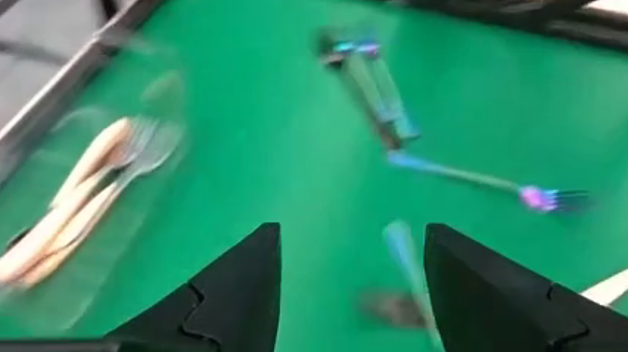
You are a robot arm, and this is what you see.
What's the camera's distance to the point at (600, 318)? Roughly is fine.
Around 6 centimetres.

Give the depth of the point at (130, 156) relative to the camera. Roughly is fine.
Around 47 centimetres.

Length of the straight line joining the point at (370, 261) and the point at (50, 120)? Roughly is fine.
Around 36 centimetres.

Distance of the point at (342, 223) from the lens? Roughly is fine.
Around 45 centimetres.

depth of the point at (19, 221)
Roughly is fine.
Around 43 centimetres.

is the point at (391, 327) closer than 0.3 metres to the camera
No.

